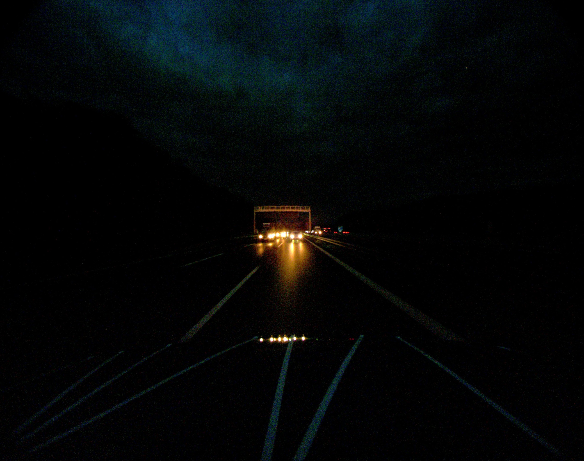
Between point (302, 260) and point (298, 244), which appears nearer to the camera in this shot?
point (302, 260)

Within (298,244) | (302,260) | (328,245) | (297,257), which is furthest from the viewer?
(298,244)

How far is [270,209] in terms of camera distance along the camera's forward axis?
60.4 metres

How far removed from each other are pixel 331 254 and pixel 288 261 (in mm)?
3645

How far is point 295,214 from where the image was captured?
61.5m

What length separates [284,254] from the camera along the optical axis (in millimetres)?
14562

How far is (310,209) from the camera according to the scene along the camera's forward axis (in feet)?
200

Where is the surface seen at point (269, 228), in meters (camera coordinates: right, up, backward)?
(-3.68, 0.71, -31.65)

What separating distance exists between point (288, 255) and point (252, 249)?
603 cm

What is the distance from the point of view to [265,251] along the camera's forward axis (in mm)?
16912

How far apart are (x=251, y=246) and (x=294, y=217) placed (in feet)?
141

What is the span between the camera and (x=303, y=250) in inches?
668

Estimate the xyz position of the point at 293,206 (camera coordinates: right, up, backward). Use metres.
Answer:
(0.07, 7.81, -61.16)

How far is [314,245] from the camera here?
2134 centimetres

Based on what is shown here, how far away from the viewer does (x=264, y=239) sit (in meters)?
30.3

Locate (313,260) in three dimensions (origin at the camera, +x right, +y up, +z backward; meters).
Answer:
(1.13, -1.51, -11.30)

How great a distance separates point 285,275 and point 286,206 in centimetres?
5339

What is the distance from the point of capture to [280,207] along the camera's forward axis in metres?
60.3

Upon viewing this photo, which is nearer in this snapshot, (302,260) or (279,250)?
(302,260)

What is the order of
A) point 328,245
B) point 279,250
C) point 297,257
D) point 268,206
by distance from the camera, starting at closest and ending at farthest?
point 297,257, point 279,250, point 328,245, point 268,206

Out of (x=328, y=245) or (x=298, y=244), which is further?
(x=298, y=244)

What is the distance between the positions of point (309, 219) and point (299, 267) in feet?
184

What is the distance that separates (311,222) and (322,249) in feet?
142
